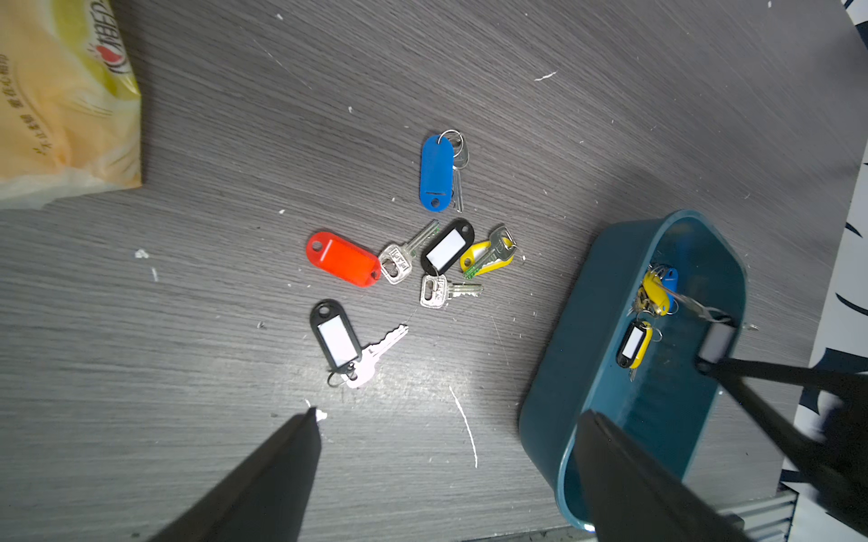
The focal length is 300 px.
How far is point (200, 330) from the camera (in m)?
0.173
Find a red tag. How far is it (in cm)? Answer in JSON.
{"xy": [332, 253], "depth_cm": 19.3}
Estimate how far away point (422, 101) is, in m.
0.208
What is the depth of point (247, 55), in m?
0.168
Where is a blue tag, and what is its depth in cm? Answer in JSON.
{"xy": [438, 155], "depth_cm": 21.0}
